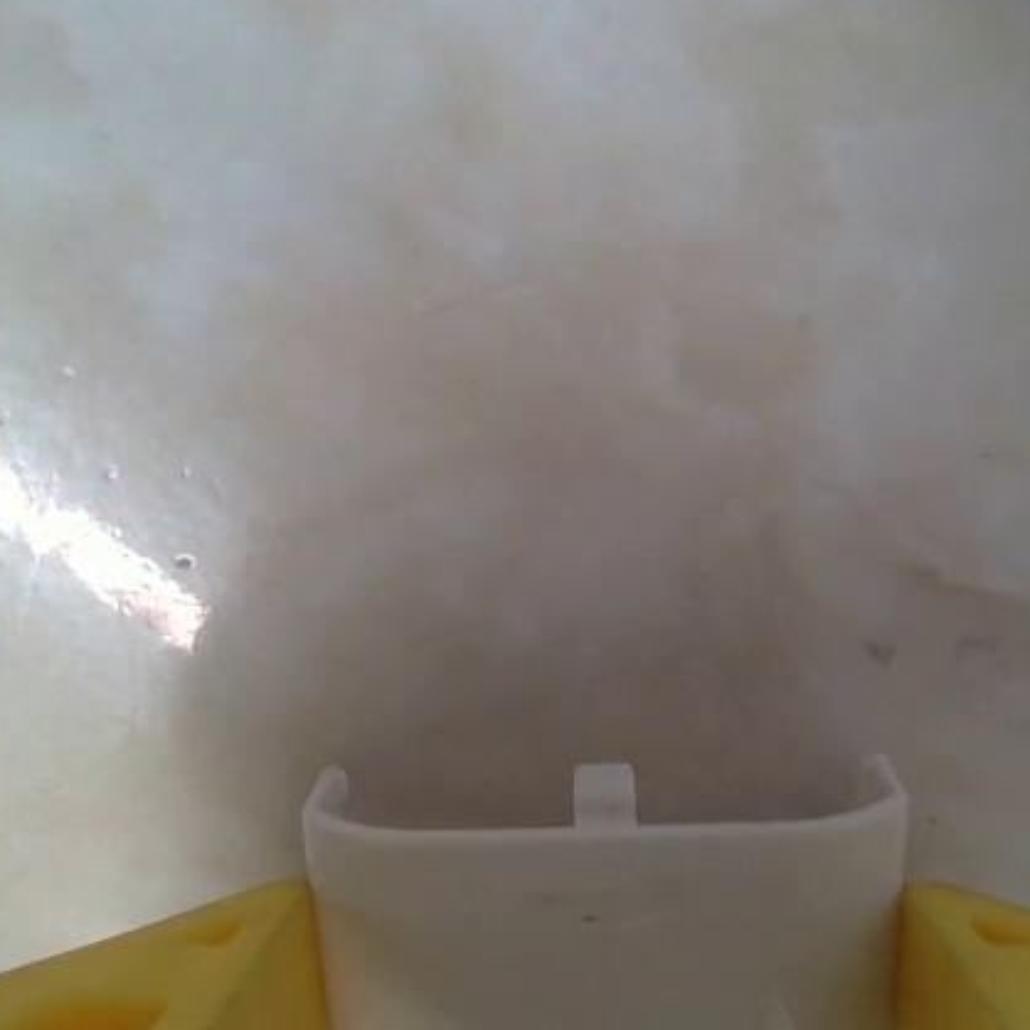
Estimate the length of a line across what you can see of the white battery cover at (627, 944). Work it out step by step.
Actual size ≈ 5.2 cm
Endpoints: (321, 951), (895, 938)
Size in pixels = √((895 - 321)² + (951 - 938)²) = 574 px
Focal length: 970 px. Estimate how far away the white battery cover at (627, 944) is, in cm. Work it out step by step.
Depth = focal length × actual size / size in pixels = 970 × 5.2 / 574 = 8.8 cm
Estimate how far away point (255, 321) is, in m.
0.082
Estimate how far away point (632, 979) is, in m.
0.085
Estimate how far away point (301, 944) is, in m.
0.087
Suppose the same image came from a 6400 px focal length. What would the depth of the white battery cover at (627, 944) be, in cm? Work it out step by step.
Depth = focal length × actual size / size in pixels = 6400 × 5.2 / 574 = 58.0 cm
